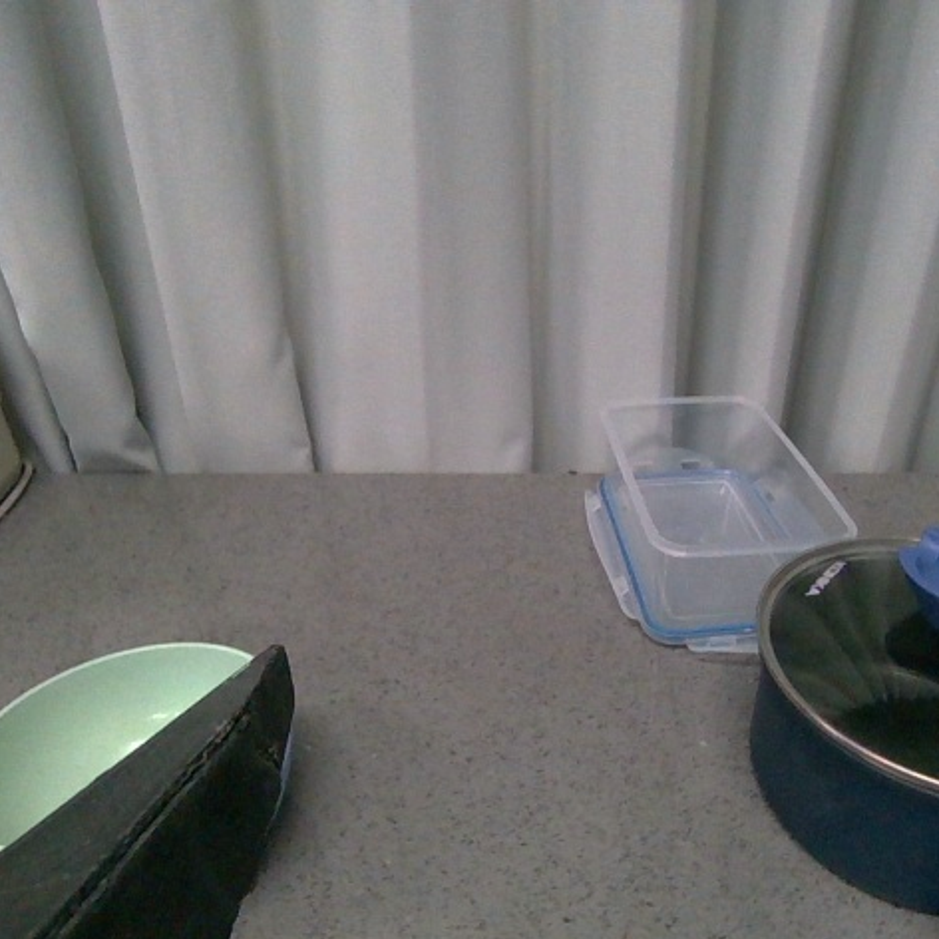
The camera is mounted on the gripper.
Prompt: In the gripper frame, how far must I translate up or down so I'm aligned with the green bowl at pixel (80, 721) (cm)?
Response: 22.2 down

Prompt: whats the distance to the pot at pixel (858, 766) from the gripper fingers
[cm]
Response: 26.7

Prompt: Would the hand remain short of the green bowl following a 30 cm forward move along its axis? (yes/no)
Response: no

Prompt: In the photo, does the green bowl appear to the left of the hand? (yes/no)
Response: yes

